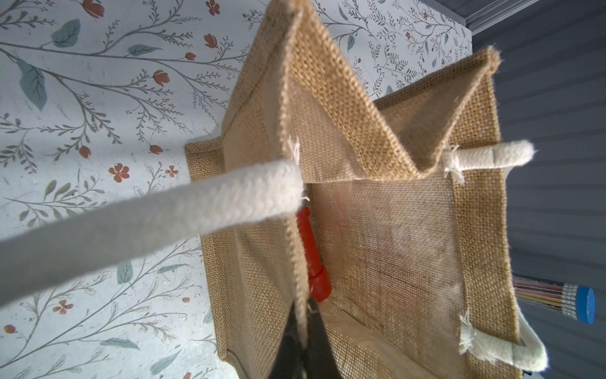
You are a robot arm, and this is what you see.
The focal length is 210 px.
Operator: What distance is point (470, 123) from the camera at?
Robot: approx. 13.1 centimetres
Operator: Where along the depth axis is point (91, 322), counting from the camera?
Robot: approx. 20.7 centimetres
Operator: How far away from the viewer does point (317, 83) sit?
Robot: approx. 7.8 centimetres
